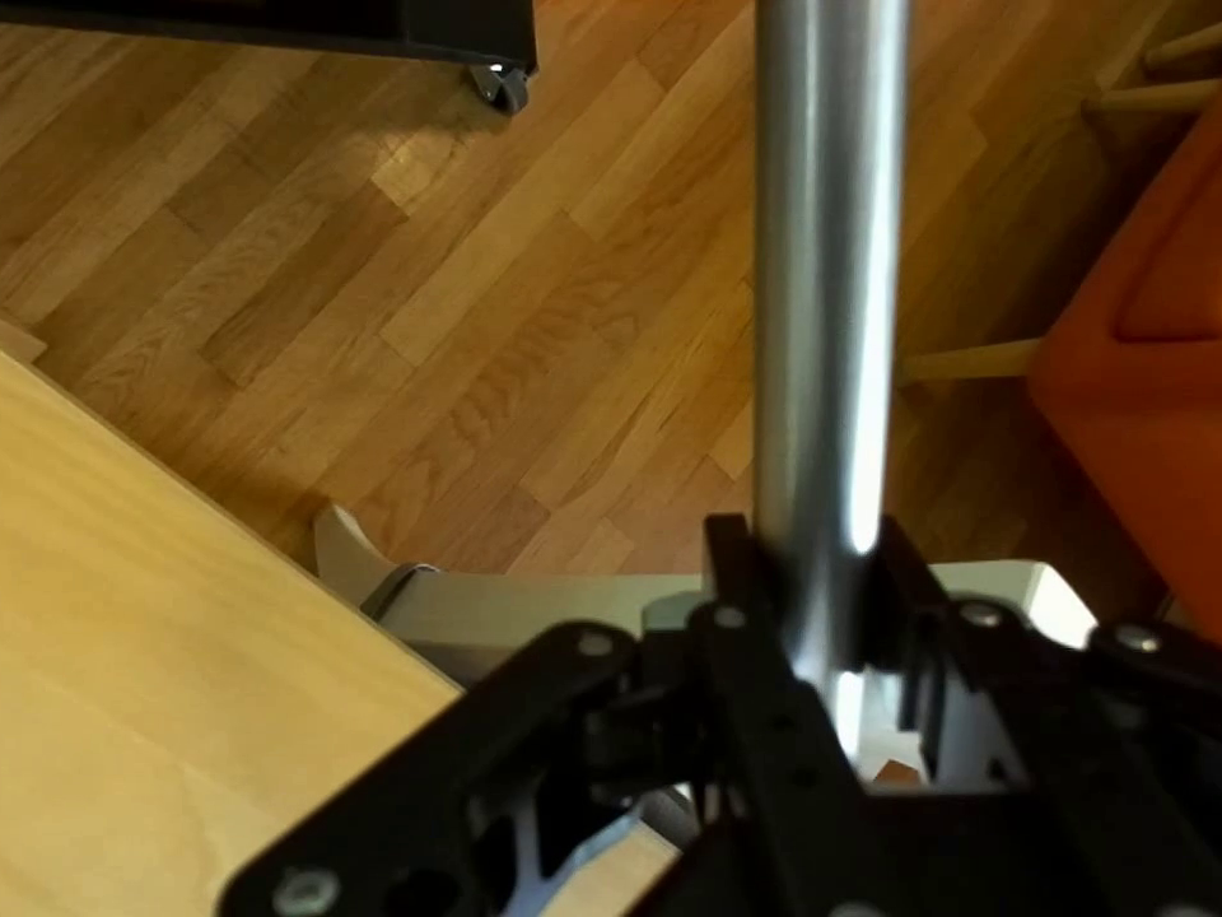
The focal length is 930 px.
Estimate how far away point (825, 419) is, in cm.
14.2
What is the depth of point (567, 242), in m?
1.073
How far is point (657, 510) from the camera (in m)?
1.137
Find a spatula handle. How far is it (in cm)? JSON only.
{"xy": [830, 320], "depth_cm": 13.7}
